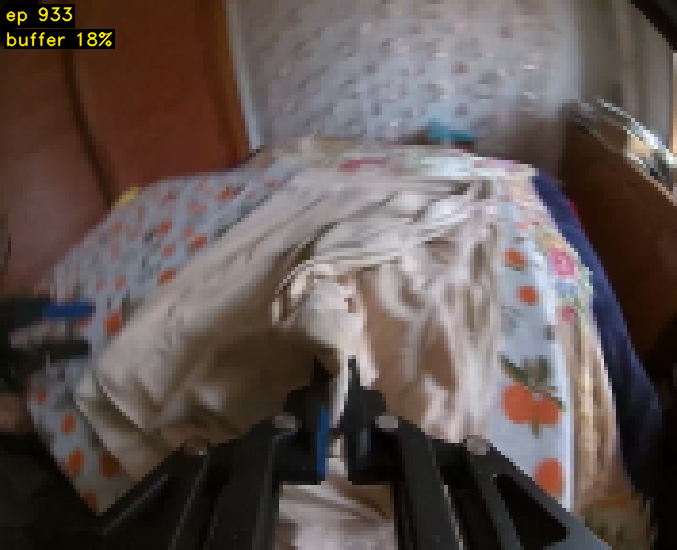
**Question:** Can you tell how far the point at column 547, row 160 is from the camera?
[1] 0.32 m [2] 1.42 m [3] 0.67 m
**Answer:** 2

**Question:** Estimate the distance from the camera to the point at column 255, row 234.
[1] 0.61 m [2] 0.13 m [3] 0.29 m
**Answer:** 3

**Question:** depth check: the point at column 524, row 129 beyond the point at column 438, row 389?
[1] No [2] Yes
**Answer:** 2

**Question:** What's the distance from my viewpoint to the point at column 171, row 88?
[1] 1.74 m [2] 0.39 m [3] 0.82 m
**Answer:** 3

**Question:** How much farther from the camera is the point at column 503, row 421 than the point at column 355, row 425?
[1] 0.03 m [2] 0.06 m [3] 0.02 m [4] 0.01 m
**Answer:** 2

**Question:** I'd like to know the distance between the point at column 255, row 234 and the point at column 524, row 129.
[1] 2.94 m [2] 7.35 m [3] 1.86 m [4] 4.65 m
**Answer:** 3

